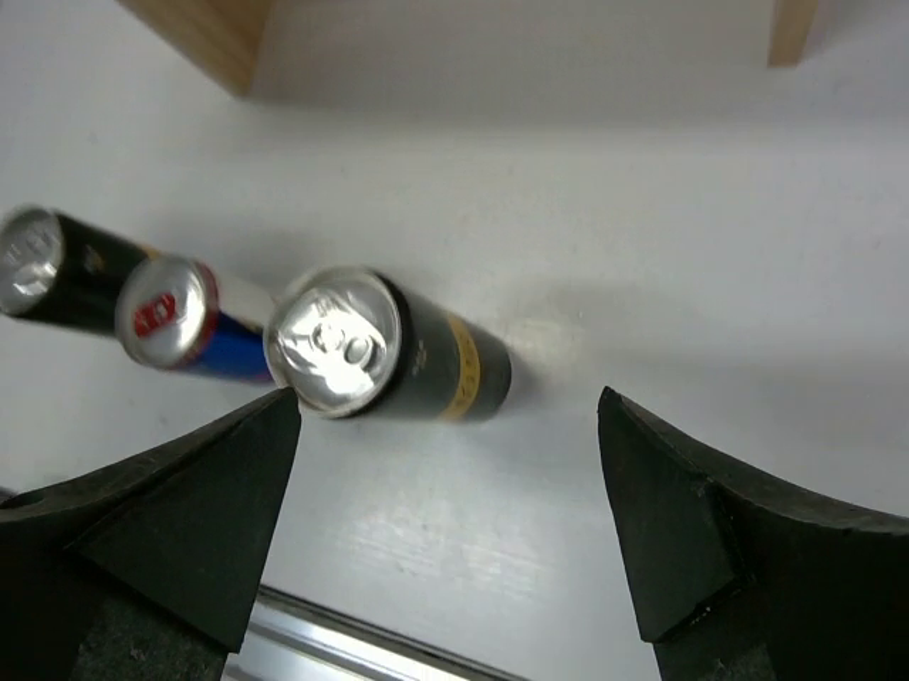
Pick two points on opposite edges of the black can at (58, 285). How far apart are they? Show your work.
Real span ≈ 5.1 cm
Opposite edges: (44, 322), (84, 223)
Span in pixels = √((84 − 44)² + (322 − 223)²) = 107 px
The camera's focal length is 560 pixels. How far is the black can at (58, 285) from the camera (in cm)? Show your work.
Depth = focal length × real span / span in pixels = 560 × 5.1 / 107 = 26.7 cm
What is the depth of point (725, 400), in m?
0.282
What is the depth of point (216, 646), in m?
0.103
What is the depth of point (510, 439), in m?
0.316
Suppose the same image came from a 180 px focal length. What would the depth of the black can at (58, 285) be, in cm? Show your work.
Depth = focal length × real span / span in pixels = 180 × 5.1 / 107 = 8.6 cm
